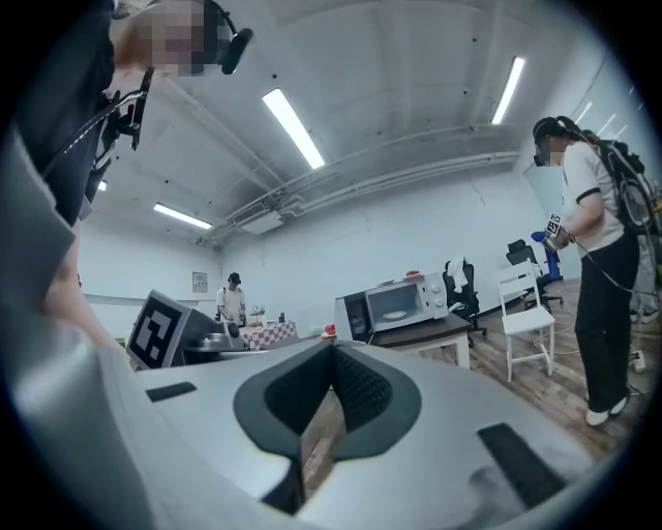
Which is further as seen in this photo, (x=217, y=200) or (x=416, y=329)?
(x=217, y=200)

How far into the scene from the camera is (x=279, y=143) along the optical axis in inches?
86.84

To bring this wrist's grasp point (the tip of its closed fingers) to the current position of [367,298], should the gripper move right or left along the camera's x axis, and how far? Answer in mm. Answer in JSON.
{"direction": "right", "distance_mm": 204}

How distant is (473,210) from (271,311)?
474.4cm

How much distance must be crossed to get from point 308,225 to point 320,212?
36.9cm

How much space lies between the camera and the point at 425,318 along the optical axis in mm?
725

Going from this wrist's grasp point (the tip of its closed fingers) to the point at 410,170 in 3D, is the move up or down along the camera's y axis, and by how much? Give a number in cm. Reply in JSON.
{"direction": "up", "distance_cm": 163.7}

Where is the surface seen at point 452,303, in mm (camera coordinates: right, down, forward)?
(1751, 608, 1888)

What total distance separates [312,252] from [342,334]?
2824mm

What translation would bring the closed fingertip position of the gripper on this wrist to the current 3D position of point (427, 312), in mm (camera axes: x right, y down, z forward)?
(514, 212, 620)

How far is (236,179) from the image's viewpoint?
2.578 meters

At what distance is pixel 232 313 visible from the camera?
8.845 feet

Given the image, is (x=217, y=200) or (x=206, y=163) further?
(x=217, y=200)

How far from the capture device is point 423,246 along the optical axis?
8.487 ft

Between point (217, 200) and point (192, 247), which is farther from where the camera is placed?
point (192, 247)

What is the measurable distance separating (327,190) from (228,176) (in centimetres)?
198.5

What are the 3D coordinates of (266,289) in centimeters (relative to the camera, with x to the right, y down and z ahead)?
(-154.2, 65.3, 351.8)

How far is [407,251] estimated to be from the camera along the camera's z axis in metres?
2.675

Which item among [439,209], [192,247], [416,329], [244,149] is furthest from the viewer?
[192,247]

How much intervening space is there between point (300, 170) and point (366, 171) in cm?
131.9

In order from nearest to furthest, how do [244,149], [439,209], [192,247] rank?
1. [244,149]
2. [439,209]
3. [192,247]

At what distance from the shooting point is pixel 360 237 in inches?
117.22

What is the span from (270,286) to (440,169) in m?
4.269

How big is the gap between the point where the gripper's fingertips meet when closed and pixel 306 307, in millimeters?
3186

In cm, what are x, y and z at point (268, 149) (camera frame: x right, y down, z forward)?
(-108.9, -194.4, 225.6)

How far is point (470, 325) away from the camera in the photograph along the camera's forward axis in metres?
0.492

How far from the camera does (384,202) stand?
2.915 meters
